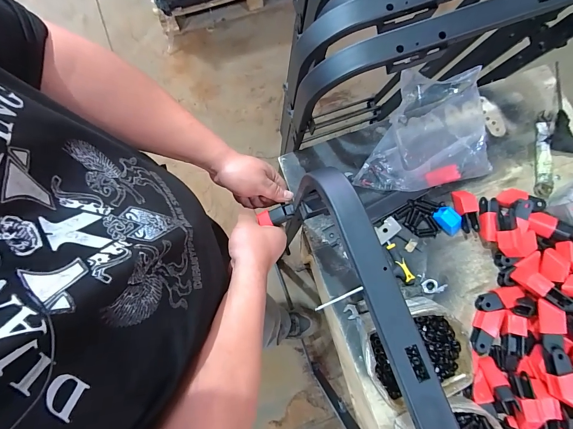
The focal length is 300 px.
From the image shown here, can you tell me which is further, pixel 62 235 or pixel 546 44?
pixel 546 44

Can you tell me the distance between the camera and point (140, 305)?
245 mm

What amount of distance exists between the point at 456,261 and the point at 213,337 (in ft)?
1.609

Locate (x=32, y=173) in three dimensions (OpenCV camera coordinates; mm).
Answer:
(-180, -29, 209)

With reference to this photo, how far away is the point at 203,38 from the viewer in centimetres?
162.2

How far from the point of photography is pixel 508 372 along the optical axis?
1.709ft

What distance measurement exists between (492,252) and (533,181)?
17.5 centimetres

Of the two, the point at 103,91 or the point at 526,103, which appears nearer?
the point at 103,91

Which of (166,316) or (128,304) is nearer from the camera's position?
(128,304)

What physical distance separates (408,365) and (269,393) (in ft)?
3.993

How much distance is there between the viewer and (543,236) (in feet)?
1.854

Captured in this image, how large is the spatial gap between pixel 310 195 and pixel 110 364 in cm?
27.4

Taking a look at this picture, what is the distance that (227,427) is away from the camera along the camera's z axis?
267 mm

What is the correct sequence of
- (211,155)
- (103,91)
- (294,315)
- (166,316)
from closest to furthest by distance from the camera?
(166,316)
(103,91)
(211,155)
(294,315)

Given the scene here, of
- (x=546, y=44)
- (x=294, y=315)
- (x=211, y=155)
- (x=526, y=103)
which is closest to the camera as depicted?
(x=211, y=155)

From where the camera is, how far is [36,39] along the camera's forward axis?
28.3 cm

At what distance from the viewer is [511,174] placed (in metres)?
0.615

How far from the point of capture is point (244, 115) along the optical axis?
151.1 centimetres

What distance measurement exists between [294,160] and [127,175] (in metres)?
0.380

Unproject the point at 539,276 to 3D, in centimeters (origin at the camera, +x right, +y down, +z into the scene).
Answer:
(44.5, 10.9, 52.1)

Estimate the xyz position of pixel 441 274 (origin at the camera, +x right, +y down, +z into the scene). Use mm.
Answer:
(303, 118, 580)

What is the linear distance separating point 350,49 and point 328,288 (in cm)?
41.4

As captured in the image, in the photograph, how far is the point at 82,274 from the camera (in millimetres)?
201
